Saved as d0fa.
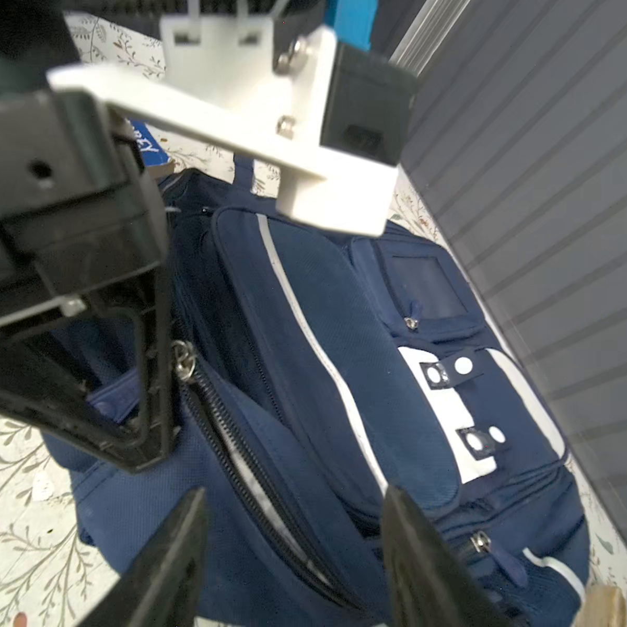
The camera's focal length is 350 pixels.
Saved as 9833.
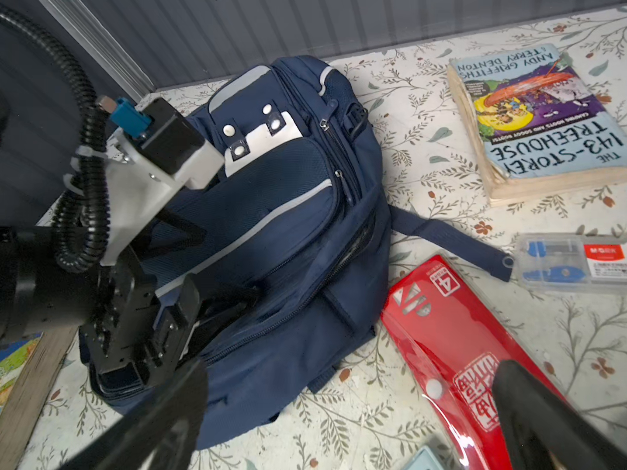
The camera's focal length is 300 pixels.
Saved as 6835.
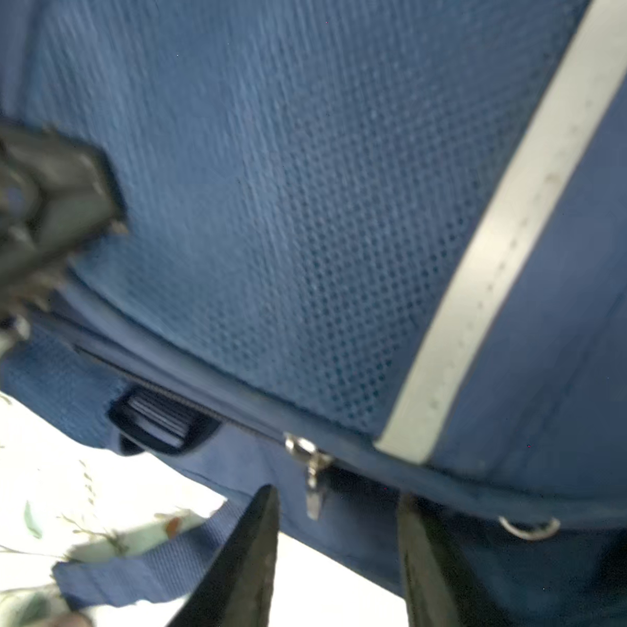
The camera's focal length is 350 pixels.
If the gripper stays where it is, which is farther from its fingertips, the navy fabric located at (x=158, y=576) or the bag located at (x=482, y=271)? the navy fabric
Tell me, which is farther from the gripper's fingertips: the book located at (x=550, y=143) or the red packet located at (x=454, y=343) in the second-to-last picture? the book
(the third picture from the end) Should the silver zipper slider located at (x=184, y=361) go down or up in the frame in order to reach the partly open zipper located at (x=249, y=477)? down
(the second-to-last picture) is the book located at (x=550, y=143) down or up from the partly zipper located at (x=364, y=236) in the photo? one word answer up
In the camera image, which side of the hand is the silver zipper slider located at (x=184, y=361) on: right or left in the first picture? left
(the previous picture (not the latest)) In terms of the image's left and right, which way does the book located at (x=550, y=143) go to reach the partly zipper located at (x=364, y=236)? left
